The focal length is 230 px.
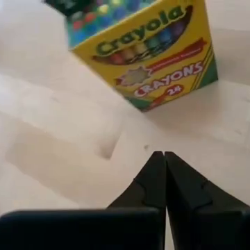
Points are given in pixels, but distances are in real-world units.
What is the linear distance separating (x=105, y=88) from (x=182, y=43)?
0.112m

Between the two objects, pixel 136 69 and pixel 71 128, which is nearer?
pixel 136 69

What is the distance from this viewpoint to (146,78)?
15.4cm

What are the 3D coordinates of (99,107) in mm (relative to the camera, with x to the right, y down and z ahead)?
(-24, -18, 225)

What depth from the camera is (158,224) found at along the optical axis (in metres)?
0.034

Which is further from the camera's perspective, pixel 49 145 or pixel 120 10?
pixel 49 145

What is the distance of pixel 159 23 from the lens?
0.377 feet

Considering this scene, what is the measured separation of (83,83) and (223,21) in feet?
0.491

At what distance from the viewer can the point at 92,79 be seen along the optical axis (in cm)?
24.0

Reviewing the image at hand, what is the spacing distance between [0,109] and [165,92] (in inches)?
8.79

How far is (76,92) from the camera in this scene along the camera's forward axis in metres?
0.245

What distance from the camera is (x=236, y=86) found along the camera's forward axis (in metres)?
0.169

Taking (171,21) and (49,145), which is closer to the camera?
(171,21)

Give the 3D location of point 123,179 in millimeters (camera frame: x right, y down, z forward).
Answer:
(-1, 46, 191)

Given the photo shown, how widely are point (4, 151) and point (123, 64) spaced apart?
0.202 meters

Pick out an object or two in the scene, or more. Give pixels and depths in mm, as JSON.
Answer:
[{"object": "mid-table box", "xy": [146, 48], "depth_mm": 128}]

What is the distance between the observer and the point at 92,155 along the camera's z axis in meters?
0.212

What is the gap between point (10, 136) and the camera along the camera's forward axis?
0.894 ft
